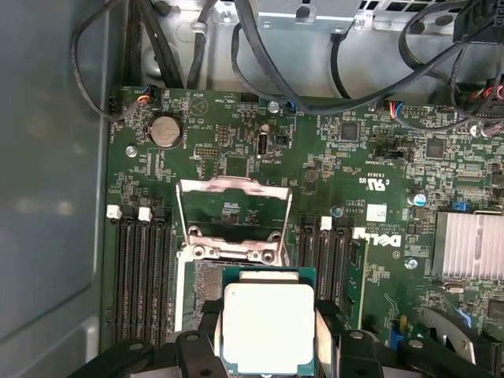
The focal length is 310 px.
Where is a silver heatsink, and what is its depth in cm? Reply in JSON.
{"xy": [472, 244], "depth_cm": 20.1}
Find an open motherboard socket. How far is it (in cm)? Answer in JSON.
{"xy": [203, 293], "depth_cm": 21.3}
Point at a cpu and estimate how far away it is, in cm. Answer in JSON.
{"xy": [268, 327], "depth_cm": 13.9}
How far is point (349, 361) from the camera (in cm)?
8.9
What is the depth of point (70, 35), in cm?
16.8
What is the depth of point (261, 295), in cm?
14.1
